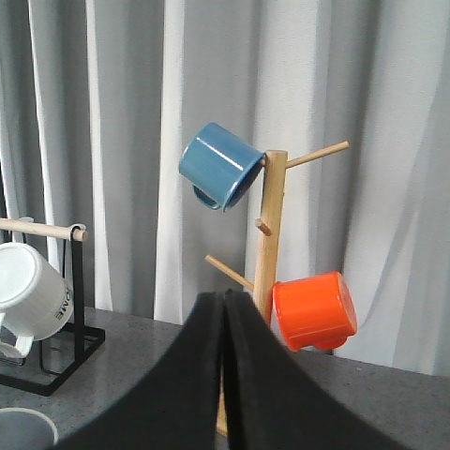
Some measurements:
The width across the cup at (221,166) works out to 7.6 cm.
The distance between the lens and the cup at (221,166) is 45.9 cm.
